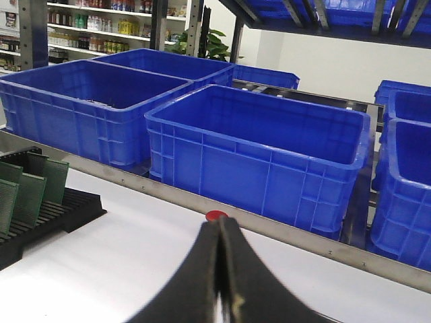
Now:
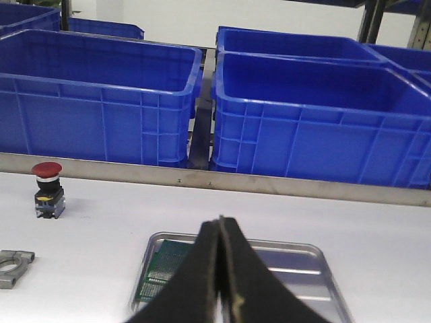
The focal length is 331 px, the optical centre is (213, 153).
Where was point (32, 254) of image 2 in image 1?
hidden
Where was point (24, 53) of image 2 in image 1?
[205, 104]
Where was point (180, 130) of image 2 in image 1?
[340, 202]
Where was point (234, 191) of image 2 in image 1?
[392, 280]
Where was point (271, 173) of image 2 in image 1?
out of view
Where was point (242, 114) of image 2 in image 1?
[418, 199]
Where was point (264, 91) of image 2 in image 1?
out of view
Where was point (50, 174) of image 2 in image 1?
hidden
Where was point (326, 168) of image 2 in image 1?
out of view
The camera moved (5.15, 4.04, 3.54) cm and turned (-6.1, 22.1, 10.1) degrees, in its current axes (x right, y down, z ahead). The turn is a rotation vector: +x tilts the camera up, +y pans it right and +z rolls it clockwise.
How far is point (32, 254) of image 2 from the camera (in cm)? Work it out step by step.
Match in image 1: hidden, so can't triangulate
Depth by eye ≈ 40.5 cm
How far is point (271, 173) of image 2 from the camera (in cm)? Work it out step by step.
Match in image 1: out of view, so can't triangulate
Depth by eye ≈ 62.3 cm
